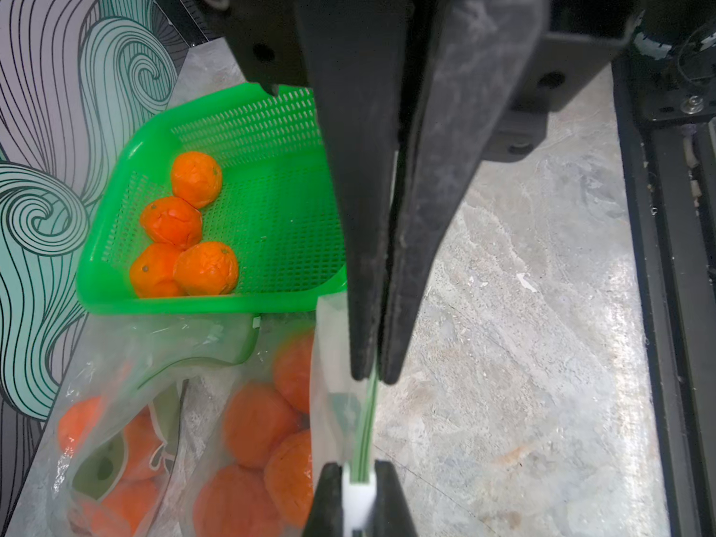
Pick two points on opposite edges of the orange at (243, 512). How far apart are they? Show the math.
Real size: about 7.4 cm
Edges: (196, 535), (271, 500)
Size in the image = sqrt((271 - 196)^2 + (535 - 500)^2) = 83 px
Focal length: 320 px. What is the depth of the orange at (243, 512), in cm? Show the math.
Distance = focal length * real size / size in the image = 320 * 7.4 / 83 = 28.5 cm
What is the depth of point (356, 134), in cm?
6.0
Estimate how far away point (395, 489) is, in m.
0.081
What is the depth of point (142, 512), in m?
0.321
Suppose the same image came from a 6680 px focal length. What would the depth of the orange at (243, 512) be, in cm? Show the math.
Distance = focal length * real size / size in the image = 6680 * 7.4 / 83 = 595.6 cm
